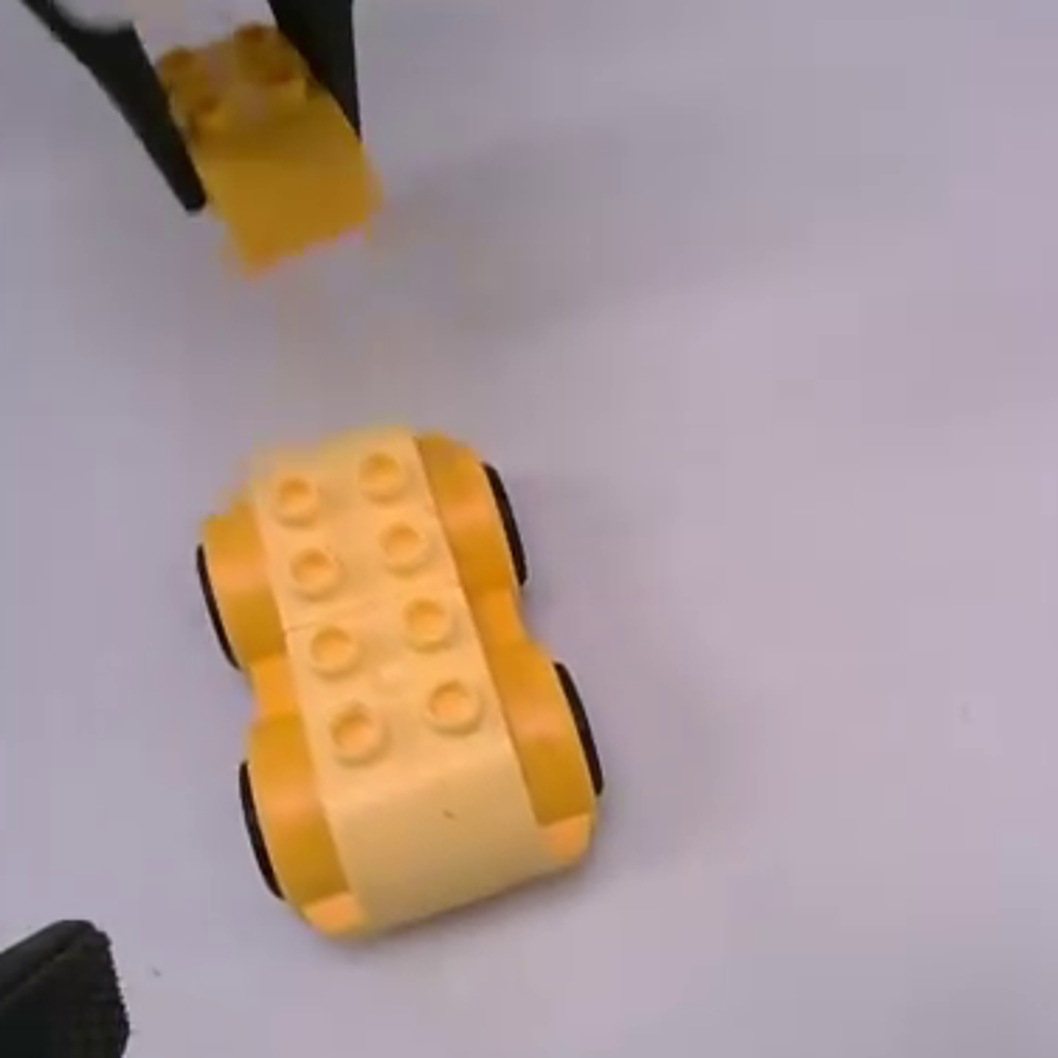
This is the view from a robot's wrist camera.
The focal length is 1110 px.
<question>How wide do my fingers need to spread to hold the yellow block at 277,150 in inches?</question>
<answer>around 1.2 inches</answer>
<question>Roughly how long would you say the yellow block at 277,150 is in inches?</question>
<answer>around 1.7 inches</answer>
